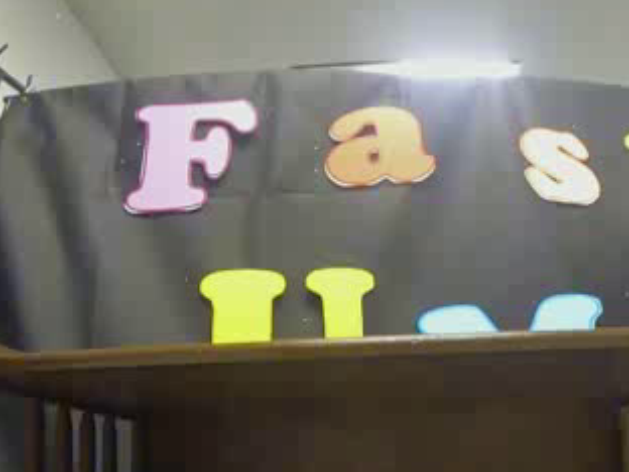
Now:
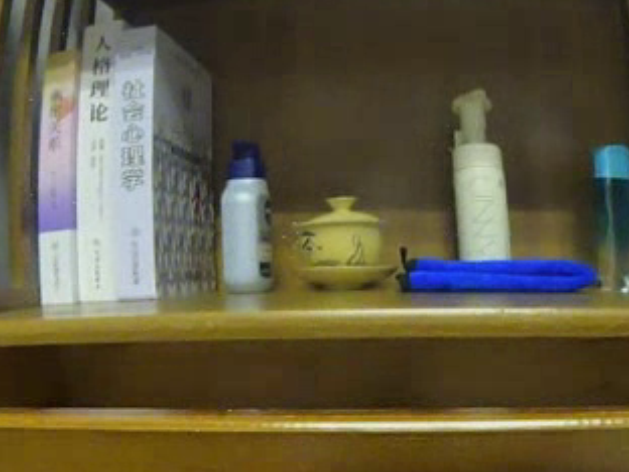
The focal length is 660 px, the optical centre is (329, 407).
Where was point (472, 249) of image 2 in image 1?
out of view
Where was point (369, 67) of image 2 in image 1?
out of view
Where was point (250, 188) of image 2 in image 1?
out of view
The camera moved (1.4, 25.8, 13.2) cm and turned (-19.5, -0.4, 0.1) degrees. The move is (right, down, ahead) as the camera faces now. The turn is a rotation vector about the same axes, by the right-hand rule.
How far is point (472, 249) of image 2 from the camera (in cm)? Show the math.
Match in image 1: out of view, so can't triangulate
Estimated depth ~ 53.0 cm
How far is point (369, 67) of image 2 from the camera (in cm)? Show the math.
Match in image 1: out of view, so can't triangulate
Estimated depth ~ 57.7 cm
